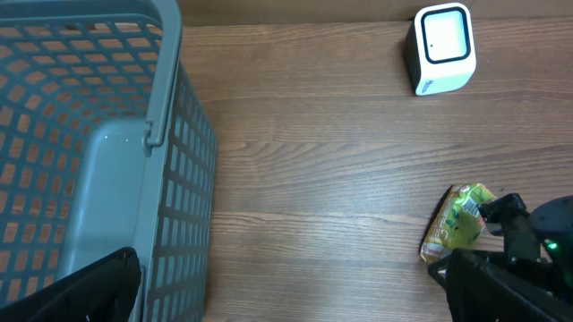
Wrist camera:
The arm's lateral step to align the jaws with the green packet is 25 cm right.
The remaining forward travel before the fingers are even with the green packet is 27 cm.
